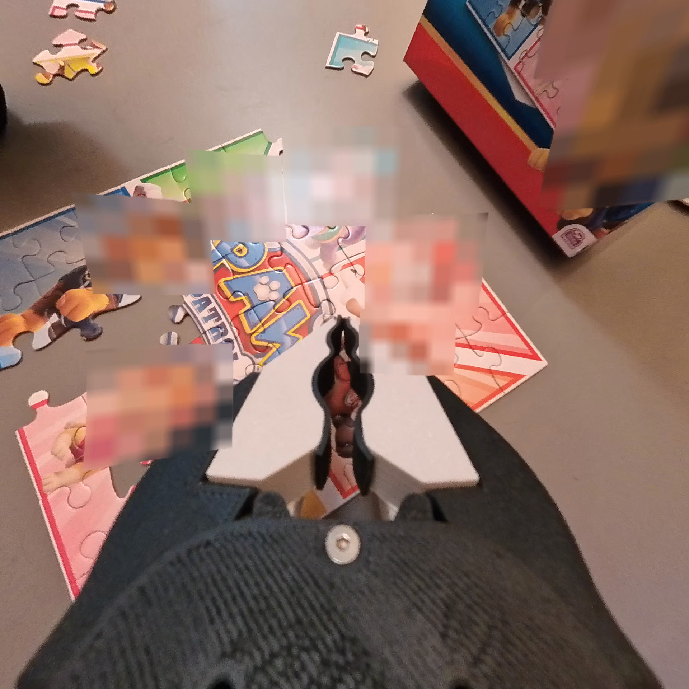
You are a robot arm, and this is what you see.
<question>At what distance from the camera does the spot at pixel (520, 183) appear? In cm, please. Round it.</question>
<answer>18</answer>
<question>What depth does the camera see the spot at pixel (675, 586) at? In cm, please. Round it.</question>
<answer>14</answer>
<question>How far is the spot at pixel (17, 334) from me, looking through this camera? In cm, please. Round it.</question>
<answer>16</answer>
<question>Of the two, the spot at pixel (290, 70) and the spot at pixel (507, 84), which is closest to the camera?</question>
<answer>spot at pixel (507, 84)</answer>
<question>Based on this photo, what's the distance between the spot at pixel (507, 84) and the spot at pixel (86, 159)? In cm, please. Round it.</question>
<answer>26</answer>
